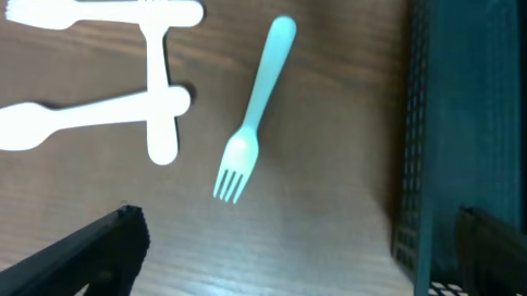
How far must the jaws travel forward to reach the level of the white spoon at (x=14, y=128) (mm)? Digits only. 161
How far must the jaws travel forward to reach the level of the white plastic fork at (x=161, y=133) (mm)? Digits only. 167
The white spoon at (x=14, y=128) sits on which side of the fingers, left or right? left
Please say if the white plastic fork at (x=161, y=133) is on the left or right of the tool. left
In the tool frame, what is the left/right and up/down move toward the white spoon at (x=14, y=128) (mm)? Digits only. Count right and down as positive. [-216, 66]
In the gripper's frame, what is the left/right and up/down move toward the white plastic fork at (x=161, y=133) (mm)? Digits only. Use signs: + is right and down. [-106, 73]
